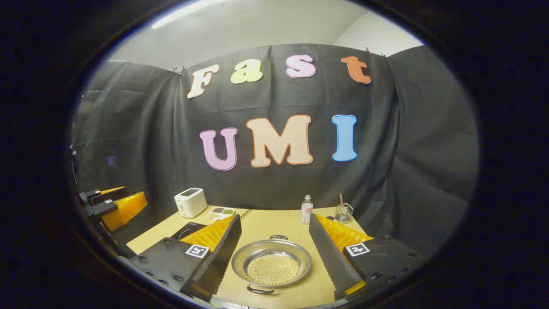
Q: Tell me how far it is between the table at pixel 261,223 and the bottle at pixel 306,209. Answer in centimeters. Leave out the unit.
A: 26.7
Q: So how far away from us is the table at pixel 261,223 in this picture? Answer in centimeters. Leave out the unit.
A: 69.0
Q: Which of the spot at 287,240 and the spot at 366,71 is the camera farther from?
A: spot at 366,71
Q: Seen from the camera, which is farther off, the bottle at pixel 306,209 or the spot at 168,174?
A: spot at 168,174
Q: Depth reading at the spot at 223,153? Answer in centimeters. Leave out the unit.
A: 81.8
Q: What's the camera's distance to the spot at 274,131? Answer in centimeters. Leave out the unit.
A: 76.4
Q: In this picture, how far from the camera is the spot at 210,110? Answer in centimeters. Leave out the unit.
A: 78.7
